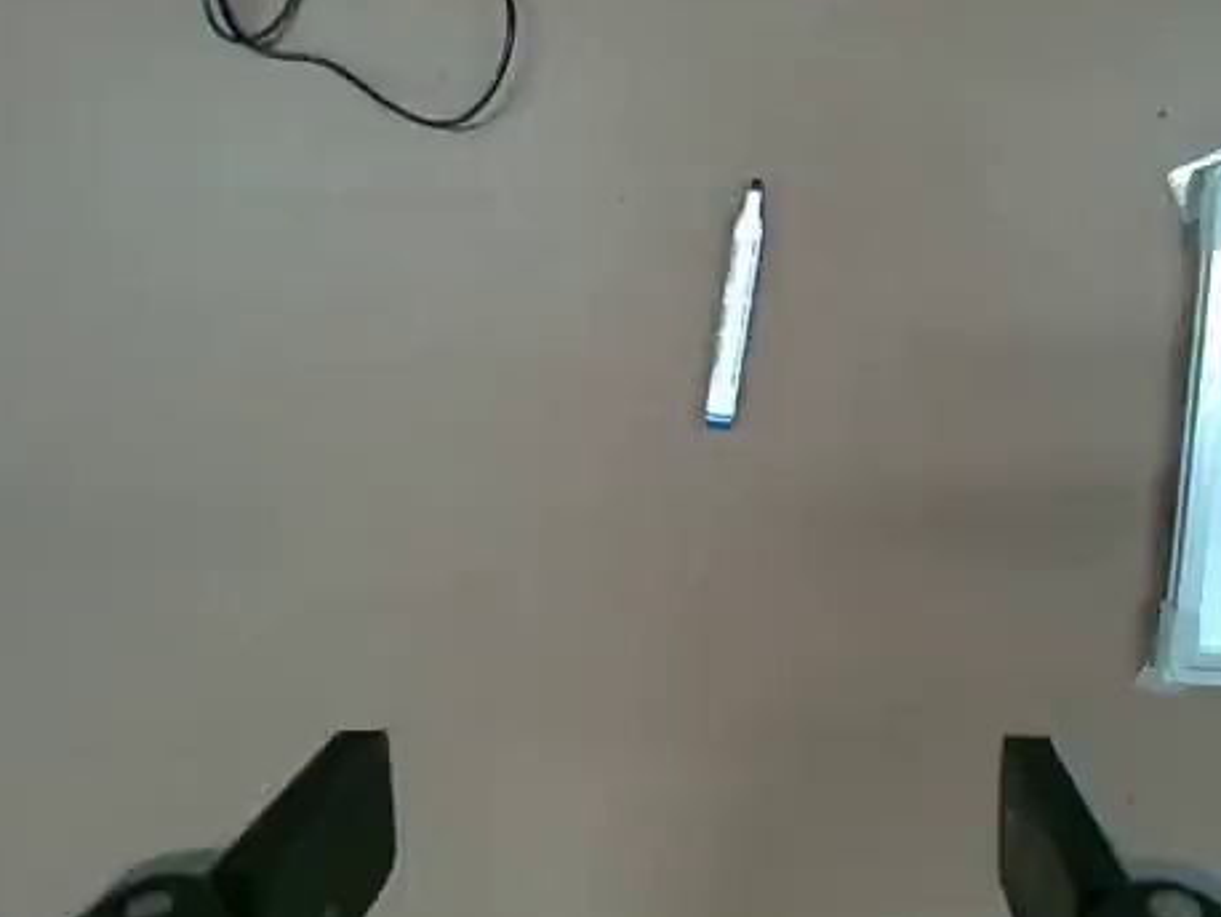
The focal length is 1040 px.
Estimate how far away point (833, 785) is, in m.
0.615
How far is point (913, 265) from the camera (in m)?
0.570
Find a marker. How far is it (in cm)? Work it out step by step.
Location: (739, 307)
Edge pixels: (717, 428), (757, 181)
Size in the image = √((757 − 717)² + (428 − 181)²) = 250 px
True size ≈ 13.6 cm
Distance from the camera = focal length × true size / size in the image = 1040 × 13.6 / 250 = 56.6 cm
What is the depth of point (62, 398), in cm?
57.2
